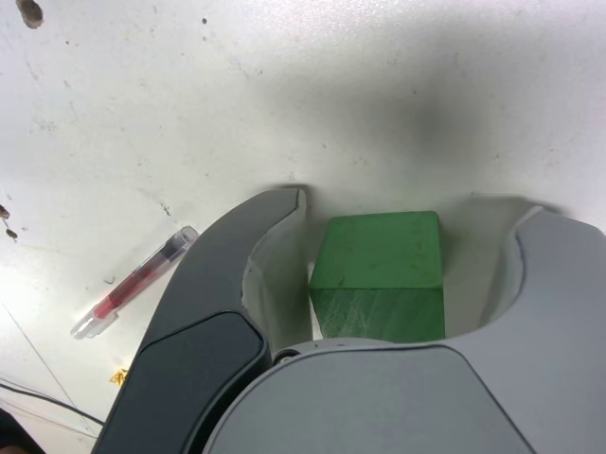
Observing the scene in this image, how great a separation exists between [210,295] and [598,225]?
126mm

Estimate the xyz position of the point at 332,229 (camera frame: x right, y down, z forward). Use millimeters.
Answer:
(12, 1, 137)

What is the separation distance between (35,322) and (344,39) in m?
0.284

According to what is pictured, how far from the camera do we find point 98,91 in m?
0.137

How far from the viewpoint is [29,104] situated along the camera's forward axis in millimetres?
149

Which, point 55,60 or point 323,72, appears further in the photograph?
point 55,60

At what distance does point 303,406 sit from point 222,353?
2.0 centimetres

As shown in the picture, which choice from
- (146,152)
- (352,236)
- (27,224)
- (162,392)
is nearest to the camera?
(162,392)

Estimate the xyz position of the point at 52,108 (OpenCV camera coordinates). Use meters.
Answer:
(-0.100, -0.048, 0.148)

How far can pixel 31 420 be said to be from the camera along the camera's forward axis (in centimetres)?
40.4

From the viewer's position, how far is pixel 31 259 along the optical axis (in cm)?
21.7

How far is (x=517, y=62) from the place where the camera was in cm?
10.0

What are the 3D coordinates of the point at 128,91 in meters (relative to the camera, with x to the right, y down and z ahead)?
(-0.063, -0.050, 0.135)

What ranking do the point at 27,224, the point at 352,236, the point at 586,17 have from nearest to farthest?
1. the point at 586,17
2. the point at 352,236
3. the point at 27,224

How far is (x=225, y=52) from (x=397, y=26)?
0.174 ft

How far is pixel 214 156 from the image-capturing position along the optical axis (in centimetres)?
14.2

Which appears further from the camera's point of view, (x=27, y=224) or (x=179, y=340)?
(x=27, y=224)

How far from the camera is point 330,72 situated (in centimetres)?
11.4

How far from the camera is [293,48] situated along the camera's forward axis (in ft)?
0.368

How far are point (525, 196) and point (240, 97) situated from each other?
0.101 meters

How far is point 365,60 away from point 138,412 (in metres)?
0.104

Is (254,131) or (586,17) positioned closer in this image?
(586,17)

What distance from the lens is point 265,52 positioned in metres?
0.115
